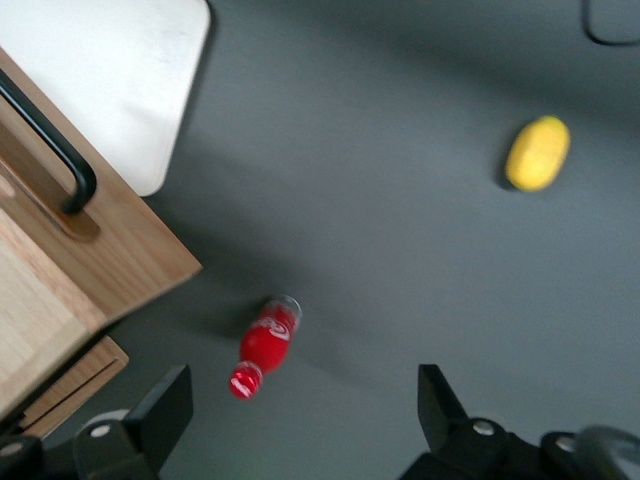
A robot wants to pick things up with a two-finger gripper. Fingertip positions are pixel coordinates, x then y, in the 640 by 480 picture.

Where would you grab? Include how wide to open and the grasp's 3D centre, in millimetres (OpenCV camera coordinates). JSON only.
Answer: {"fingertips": [[227, 344], [272, 394]], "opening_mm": 68, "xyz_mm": [-75, 130, 387]}

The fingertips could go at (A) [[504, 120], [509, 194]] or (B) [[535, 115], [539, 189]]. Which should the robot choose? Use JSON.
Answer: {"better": "B", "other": "slips"}

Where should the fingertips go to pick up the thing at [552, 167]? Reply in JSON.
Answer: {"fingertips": [[526, 118], [539, 189]]}

